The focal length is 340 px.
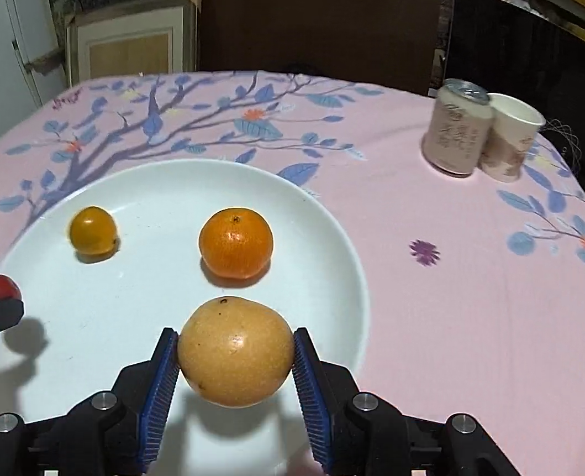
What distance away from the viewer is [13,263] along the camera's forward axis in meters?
0.192

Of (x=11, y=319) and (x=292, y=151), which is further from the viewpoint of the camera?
(x=292, y=151)

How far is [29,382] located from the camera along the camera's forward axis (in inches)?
6.02

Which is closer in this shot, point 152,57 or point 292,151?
point 292,151

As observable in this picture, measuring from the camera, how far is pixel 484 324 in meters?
0.216

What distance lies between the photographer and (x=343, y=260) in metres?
0.210

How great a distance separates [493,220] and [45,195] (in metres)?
0.459

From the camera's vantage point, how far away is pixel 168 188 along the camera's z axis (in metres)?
0.268

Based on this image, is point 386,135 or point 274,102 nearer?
point 386,135

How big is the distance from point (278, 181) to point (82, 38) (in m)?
1.424

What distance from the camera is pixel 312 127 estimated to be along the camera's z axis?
1.245ft

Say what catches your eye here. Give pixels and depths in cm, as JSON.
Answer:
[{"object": "can", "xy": [456, 132], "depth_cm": 30.5}, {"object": "cup", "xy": [511, 137], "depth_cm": 29.9}]

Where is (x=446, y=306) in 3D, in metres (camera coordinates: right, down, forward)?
(0.113, 0.048, 0.227)

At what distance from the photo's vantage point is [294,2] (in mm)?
963

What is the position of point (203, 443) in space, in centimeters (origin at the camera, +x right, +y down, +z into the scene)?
(-4.3, 10.7, 15.0)

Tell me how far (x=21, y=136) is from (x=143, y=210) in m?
0.335

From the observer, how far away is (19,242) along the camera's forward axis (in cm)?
20.2

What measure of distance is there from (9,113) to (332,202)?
4.720 feet
